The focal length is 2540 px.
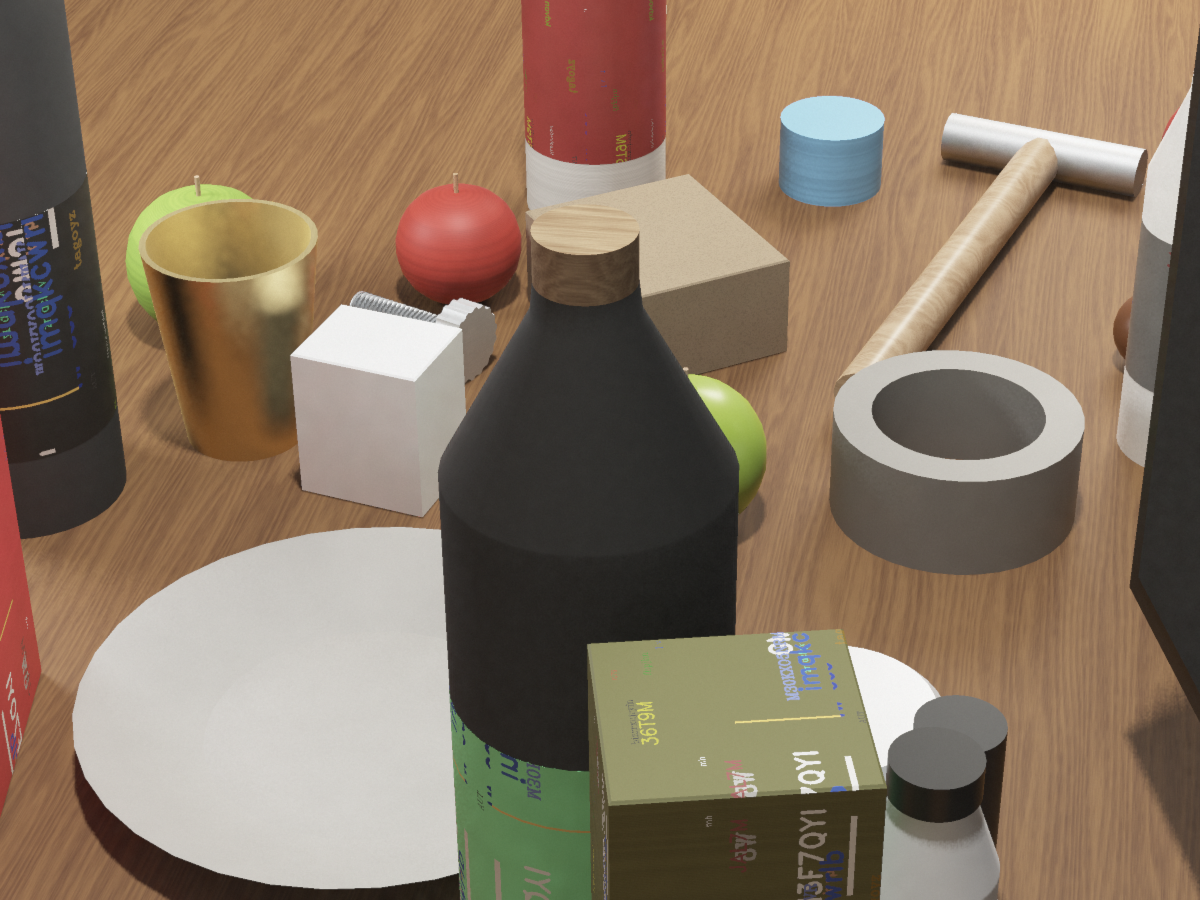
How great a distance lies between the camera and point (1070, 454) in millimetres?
1089

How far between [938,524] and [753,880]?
18.23 inches

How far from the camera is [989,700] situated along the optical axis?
1.02 meters

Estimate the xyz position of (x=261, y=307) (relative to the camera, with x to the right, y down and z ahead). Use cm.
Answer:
(-15.0, -6.3, 112.6)

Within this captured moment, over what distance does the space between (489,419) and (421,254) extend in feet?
1.83

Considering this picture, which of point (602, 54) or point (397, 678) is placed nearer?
point (397, 678)

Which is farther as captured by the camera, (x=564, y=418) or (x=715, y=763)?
(x=564, y=418)

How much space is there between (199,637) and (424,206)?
12.37 inches

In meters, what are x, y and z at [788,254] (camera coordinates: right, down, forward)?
(0.099, -0.103, 1.341)

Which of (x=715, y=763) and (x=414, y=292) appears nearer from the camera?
(x=715, y=763)

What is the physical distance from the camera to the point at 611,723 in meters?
0.65

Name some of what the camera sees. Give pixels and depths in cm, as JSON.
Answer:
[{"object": "cylinder", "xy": [831, 151], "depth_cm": 136.9}, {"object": "plate", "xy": [285, 714], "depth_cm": 101.3}]

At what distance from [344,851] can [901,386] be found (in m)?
0.36

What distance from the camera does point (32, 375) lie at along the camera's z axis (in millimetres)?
1085

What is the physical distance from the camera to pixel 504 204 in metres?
1.28

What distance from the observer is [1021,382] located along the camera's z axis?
1.14 metres

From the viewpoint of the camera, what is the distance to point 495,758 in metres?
0.76

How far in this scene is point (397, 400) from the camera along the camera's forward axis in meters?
1.11
